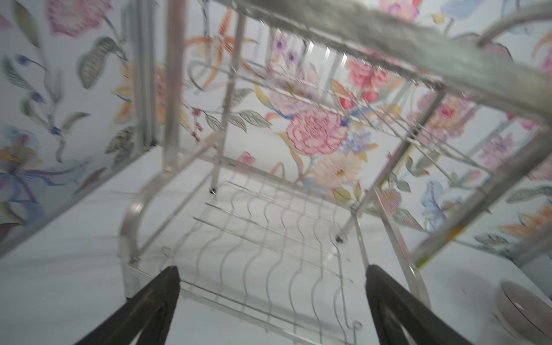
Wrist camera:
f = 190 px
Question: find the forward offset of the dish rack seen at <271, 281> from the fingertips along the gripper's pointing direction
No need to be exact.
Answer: roughly 0.15 metres

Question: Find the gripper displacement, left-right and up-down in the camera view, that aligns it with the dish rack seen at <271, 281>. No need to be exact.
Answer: left: 0.00 metres, then down: 0.22 metres

